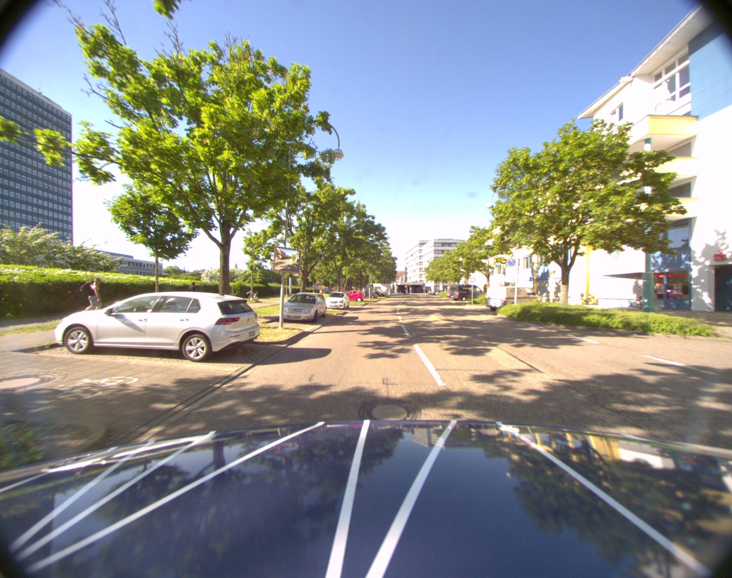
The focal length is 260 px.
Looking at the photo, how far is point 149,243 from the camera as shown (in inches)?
453

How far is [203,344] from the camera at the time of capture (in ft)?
18.0

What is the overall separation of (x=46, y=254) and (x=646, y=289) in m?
51.5

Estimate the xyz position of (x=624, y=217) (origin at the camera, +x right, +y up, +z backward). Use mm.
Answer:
(10145, 2942, -10128)

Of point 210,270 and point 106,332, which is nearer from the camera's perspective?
point 106,332

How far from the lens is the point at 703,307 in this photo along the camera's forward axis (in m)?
16.7

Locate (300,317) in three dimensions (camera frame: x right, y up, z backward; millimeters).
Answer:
(-3203, -1233, -12291)

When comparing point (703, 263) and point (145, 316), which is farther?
point (703, 263)

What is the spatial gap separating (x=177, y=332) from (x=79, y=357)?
2.25 meters

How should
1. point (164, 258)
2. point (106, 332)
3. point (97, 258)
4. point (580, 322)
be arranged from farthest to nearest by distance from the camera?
point (97, 258) → point (164, 258) → point (580, 322) → point (106, 332)

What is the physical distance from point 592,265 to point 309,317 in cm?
2688

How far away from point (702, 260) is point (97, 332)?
98.3 feet

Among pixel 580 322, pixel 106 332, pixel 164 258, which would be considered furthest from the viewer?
pixel 164 258

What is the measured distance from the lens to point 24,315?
33.4 ft

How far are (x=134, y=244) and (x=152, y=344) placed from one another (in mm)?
9706

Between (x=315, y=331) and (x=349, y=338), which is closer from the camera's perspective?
(x=349, y=338)

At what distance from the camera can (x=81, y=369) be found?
5.05 metres

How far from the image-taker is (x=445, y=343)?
836 centimetres

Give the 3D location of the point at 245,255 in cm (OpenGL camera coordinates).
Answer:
(-965, 290, -2038)

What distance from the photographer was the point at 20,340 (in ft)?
22.2

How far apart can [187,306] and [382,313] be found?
47.0 ft

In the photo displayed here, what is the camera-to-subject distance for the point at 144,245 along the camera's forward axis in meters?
11.4

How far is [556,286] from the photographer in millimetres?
28137
